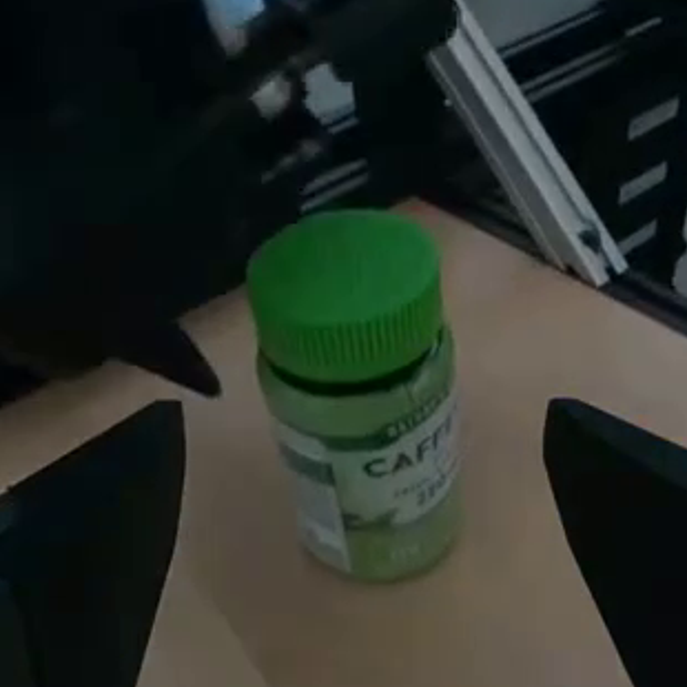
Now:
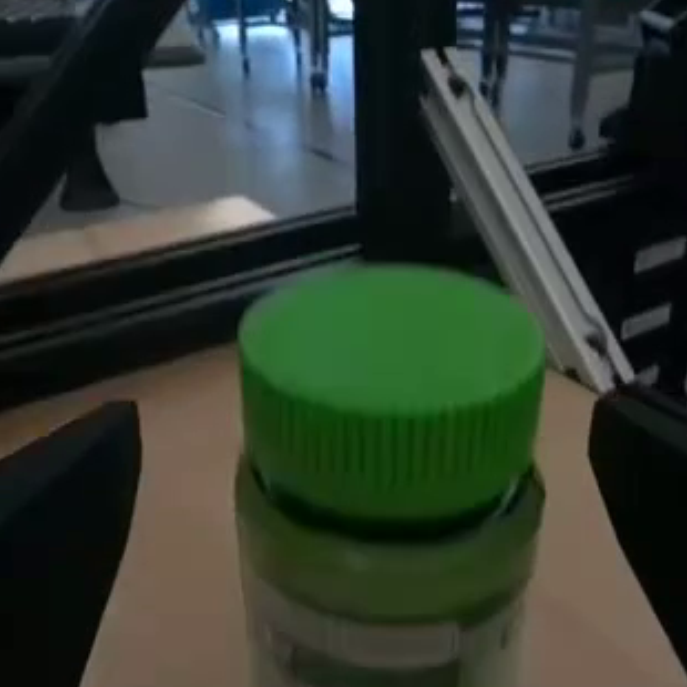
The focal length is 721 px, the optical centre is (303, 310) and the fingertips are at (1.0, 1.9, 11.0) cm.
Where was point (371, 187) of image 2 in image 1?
[369, 102]
